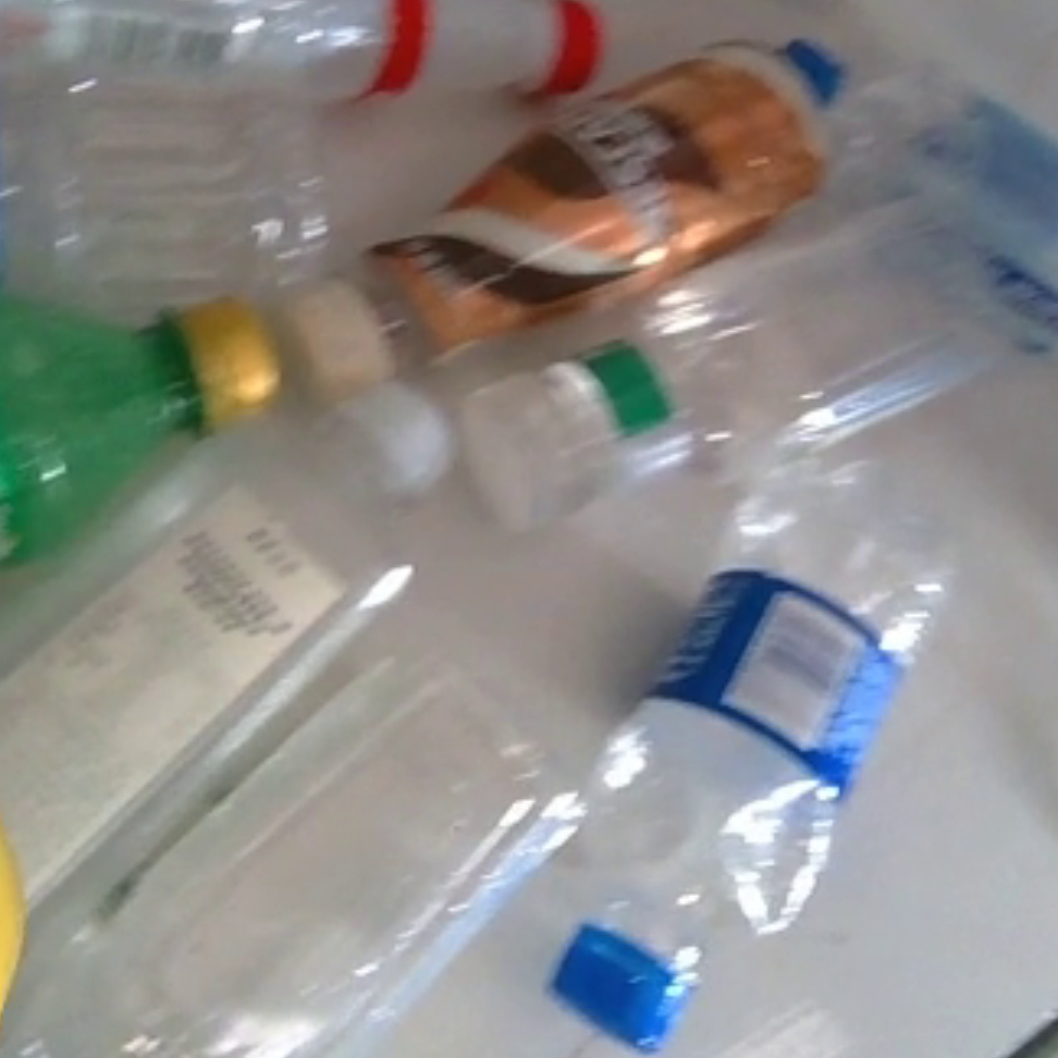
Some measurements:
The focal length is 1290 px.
Operator: From this photo, how wide is the blue cap at [618, 987] in centimetres? Round it. Digits only.
Robot: 2
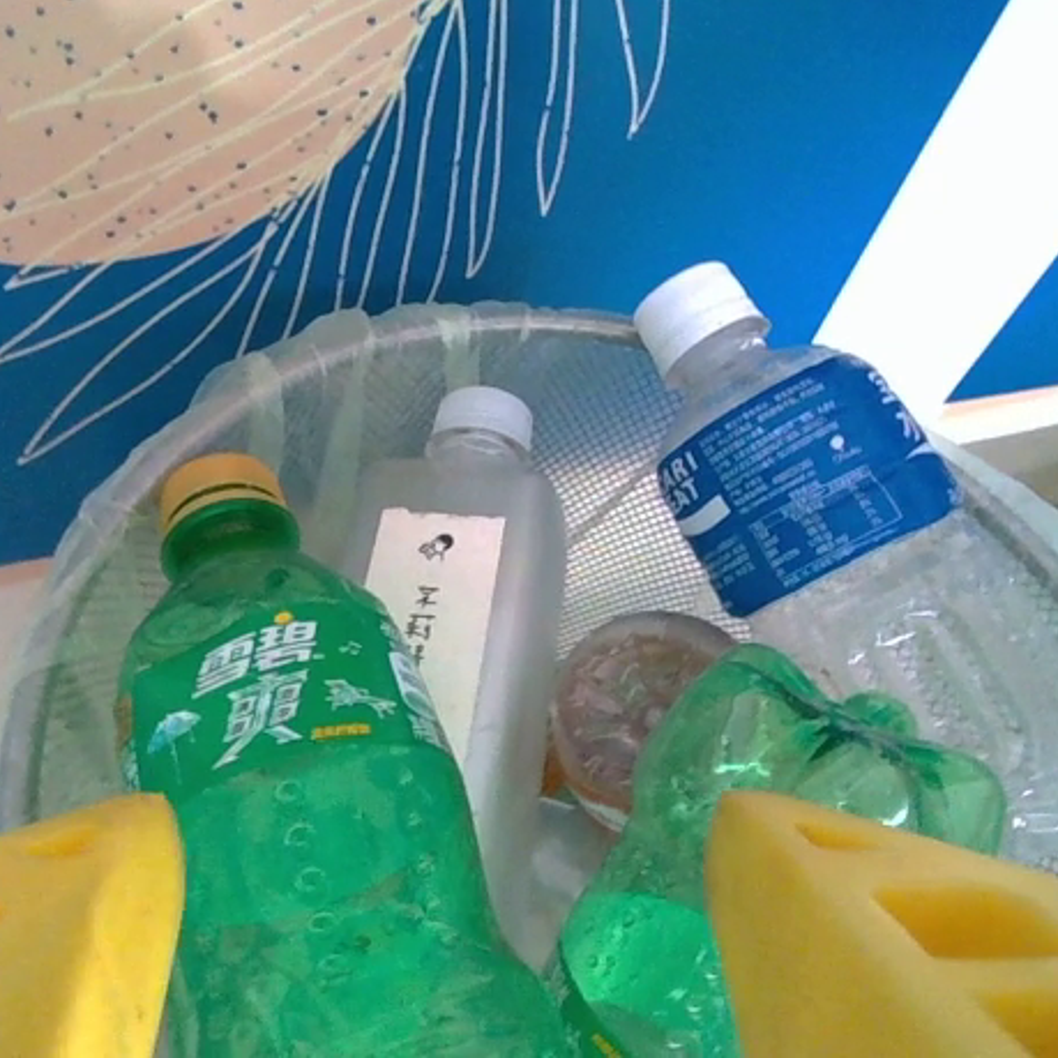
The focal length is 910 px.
Operator: From this photo, how wide is the blue label in centimetres? Round it. Digits only.
Robot: 6
